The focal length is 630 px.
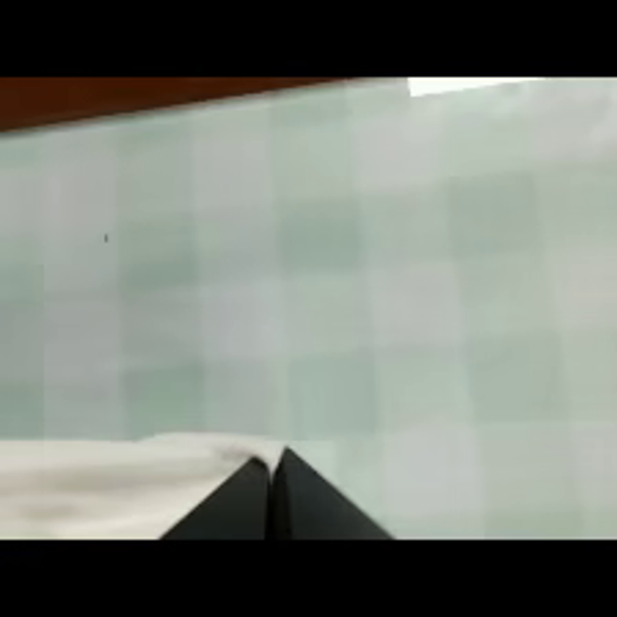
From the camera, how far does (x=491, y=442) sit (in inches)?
10.40

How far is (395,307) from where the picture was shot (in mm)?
278

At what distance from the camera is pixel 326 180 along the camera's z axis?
0.29 meters

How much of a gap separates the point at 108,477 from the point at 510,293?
195 mm

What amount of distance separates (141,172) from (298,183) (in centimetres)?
7.7

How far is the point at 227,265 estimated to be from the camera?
29.3cm

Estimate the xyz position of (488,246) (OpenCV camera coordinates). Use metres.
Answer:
(0.096, -0.042, 0.276)

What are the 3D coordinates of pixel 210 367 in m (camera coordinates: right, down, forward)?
(-0.026, 0.011, 0.286)

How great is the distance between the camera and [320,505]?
0.490 ft

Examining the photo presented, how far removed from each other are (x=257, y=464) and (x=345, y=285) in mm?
124

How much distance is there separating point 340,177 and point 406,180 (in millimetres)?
30

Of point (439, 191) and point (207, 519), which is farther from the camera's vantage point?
point (439, 191)

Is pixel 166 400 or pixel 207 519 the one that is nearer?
pixel 207 519

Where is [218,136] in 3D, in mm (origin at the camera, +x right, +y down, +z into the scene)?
(-23, -99, 302)

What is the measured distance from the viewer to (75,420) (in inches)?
11.47

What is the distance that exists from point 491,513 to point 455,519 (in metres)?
0.01

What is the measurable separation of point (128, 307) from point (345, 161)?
0.12 metres

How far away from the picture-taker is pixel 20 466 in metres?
0.29

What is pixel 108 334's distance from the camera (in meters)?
0.29

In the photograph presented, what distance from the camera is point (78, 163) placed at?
31.2cm
